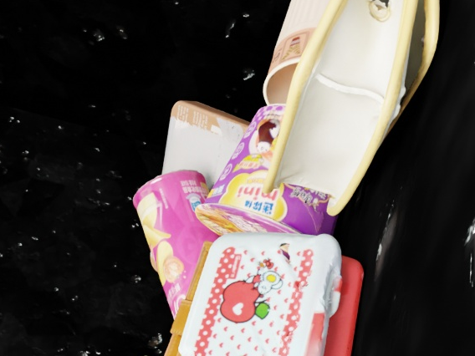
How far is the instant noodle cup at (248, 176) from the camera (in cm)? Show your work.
Edge pixels: (196, 217), (335, 218)
Physical size ~ 10.8 cm
Size in pixels = sqrt((335 - 196)**2 + (218 - 217)**2) = 139 px
Focal length ~ 770 px
Depth = focal length * physical size / size in pixels = 770 * 10.8 / 139 = 59.8 cm
